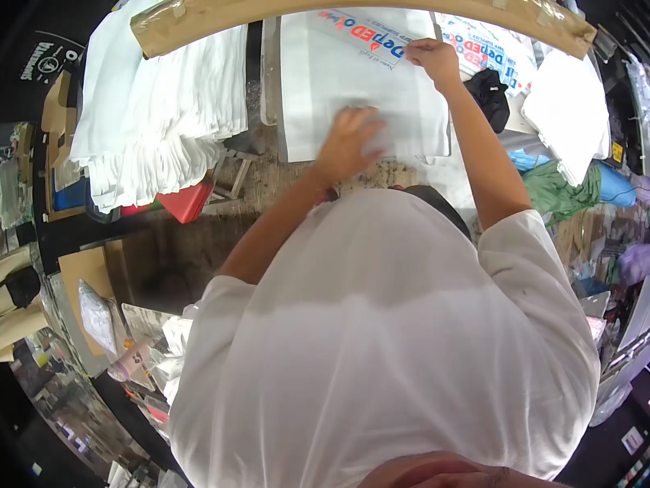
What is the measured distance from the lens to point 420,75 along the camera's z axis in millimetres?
414

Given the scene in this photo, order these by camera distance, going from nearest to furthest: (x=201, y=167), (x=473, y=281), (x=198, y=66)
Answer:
(x=473, y=281), (x=198, y=66), (x=201, y=167)

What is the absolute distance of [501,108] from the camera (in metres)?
0.483

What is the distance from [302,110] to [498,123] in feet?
1.696

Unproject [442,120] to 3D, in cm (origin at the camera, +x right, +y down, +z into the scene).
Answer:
(23.9, -25.7, 43.5)

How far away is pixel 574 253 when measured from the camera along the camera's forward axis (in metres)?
1.216

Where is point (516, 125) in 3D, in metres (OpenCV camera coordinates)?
(0.532, -0.335, 0.494)

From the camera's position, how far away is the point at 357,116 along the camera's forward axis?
1.276 feet

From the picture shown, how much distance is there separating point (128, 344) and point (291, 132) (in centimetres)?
106.8

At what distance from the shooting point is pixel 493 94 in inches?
18.43

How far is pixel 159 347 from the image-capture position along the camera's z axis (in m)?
0.715

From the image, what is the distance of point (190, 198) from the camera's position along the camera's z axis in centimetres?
85.3

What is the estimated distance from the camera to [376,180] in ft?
4.226

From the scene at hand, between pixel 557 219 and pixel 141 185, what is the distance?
207.0cm

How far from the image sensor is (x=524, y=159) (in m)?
0.989

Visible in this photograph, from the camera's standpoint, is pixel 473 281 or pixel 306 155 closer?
pixel 473 281

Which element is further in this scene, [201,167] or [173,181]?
[201,167]

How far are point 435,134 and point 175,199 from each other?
3.083 feet

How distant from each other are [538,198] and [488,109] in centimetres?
112.4

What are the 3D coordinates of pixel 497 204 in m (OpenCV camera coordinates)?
(0.233, -0.053, 0.278)

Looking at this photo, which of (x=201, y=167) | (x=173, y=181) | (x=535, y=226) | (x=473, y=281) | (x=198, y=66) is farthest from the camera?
(x=201, y=167)

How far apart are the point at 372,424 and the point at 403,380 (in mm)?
40
